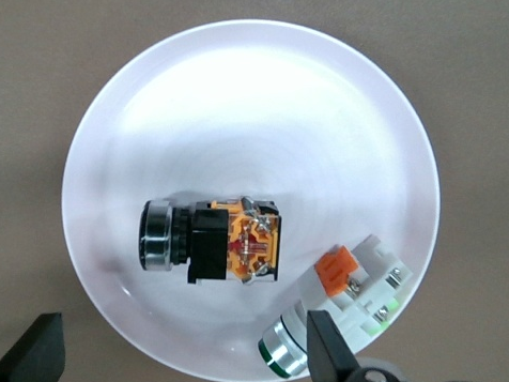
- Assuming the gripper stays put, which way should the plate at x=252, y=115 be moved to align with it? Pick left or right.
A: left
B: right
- A
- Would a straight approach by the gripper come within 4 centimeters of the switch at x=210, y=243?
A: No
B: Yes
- B
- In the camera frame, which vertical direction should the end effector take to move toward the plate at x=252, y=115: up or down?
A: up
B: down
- A
